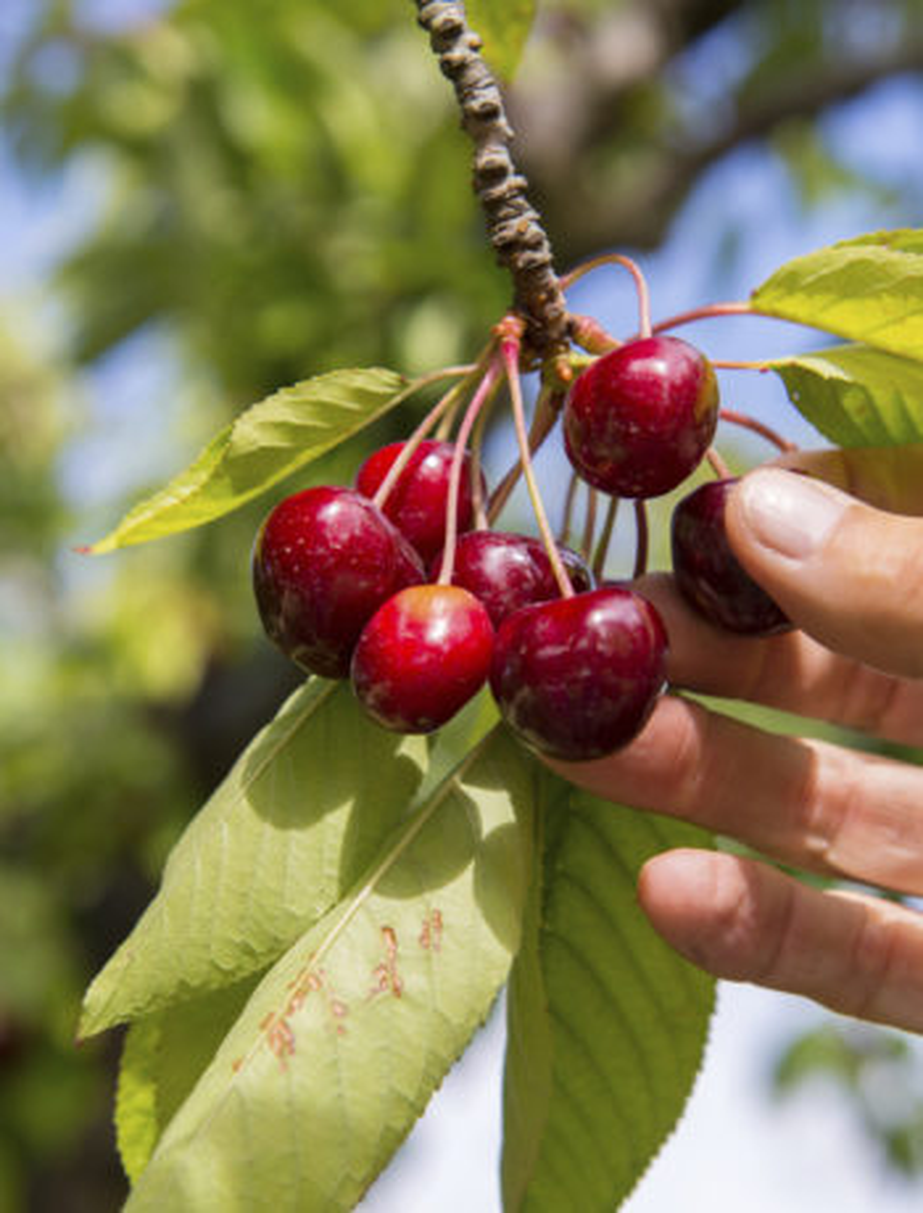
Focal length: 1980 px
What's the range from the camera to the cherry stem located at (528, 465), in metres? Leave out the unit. 0.277
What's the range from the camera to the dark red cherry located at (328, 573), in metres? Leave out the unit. 0.271
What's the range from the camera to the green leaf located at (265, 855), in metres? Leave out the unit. 0.277
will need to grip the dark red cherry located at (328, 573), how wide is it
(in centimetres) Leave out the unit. 2.5
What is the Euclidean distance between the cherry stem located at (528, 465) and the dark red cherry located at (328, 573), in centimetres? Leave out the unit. 3.2
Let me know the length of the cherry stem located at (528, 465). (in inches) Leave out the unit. 1.5
